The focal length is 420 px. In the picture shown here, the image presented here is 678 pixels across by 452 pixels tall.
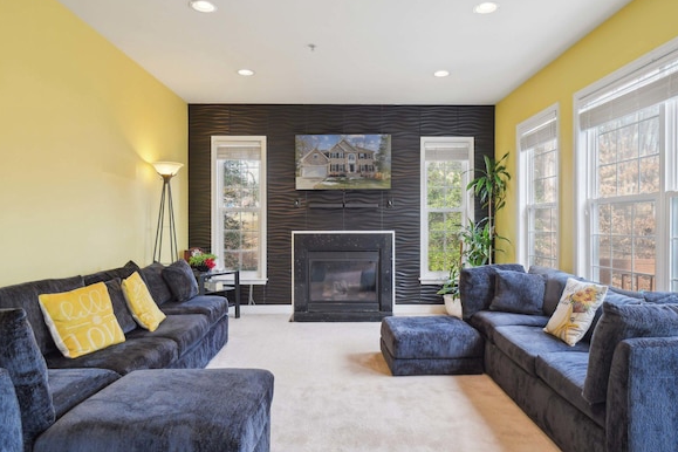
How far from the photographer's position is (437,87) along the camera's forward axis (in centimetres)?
496

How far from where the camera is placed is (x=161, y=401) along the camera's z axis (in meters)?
1.81

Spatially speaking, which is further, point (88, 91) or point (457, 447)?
point (88, 91)

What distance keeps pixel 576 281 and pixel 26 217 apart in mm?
3851

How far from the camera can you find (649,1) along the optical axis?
9.29 feet

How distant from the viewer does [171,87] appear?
504 centimetres

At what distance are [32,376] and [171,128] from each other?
13.2ft

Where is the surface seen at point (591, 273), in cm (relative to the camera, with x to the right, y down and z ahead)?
(223, 42, 363)

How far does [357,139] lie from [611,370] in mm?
4290

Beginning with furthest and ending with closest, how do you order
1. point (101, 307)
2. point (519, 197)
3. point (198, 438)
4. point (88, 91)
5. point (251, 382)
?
point (519, 197), point (88, 91), point (101, 307), point (251, 382), point (198, 438)

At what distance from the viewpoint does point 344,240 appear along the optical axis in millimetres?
5571

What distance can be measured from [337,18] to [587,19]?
1.96 meters

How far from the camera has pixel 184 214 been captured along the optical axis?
5.57 meters

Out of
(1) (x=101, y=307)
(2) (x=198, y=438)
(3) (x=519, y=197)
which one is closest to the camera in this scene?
(2) (x=198, y=438)

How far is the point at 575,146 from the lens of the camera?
12.2 feet

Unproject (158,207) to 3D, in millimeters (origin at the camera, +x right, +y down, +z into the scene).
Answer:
(-2046, -204, 4836)

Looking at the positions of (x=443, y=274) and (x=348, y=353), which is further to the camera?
(x=443, y=274)

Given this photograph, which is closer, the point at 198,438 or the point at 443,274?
the point at 198,438

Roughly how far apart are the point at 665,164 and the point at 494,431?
2107 millimetres

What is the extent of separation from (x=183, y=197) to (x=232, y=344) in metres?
2.23

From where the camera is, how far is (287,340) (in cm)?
448

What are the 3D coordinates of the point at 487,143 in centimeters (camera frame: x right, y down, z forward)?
(204, -113, 572)

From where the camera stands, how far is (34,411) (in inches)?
62.8
